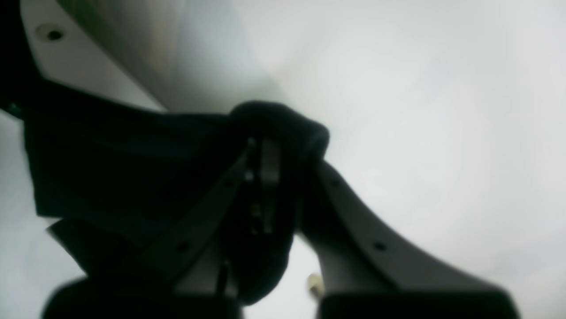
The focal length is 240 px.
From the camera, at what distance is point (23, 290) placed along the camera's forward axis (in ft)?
1.080

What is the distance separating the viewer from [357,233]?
62 mm

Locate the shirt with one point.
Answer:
(110,169)

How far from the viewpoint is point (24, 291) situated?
0.330 metres

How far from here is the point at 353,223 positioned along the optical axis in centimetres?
6.6

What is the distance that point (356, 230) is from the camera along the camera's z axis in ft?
0.208

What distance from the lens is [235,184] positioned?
3.44 inches

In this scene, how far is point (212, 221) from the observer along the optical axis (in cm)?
6.8

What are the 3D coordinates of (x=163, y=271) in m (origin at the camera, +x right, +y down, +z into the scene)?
(-0.025, 0.023, 0.050)

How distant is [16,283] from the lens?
0.329 m

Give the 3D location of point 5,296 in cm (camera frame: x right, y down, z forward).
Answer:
(-37.9, 18.5, 31.9)
